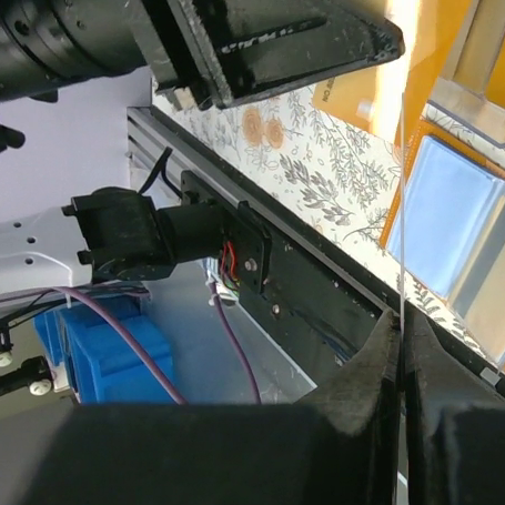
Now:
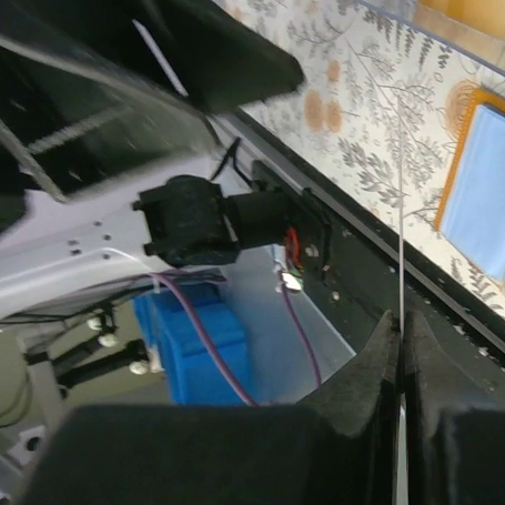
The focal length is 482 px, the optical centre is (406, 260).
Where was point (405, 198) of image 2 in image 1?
[350, 216]
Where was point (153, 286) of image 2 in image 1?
[65, 301]
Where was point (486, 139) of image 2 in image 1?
[432, 167]
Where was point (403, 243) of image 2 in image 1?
[347, 259]
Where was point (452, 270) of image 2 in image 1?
[397, 285]
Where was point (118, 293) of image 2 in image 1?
[21, 309]
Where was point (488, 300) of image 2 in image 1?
[432, 313]
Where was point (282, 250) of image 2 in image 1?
[215, 263]
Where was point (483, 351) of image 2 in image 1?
hidden
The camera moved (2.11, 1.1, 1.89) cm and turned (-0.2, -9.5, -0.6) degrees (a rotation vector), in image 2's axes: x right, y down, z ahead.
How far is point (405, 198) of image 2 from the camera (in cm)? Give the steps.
Match in image 1: (350, 216)
Lens distortion: small
Corrected for the turn = (350, 216) rotated by (0.2, 9.5, 0.6) degrees = (431, 214)
Disparity in x = 431 - 405 = 26 px
Pixels from centre = 431 - 406 = 25 px
Depth = (focal length * move right - pixels from centre * move ahead) / disparity = (482 * 2.11 - 25 * 1.89) / 26 = (1017.02 - 47.25) / 26 = 969.77 / 26 = 37.3 cm
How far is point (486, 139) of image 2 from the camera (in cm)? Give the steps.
Match in image 1: (432, 167)
Lens distortion: small
Corrected for the turn = (432, 167) rotated by (0.2, 9.5, 0.6) degrees = (515, 164)
Disparity in x = 515 - 486 = 29 px
Pixels from centre = 515 - 406 = 109 px
Depth = (focal length * move right - pixels from centre * move ahead) / disparity = (482 * 2.11 - 109 * 1.89) / 29 = (1017.02 - 206.01) / 29 = 811.01 / 29 = 28.0 cm
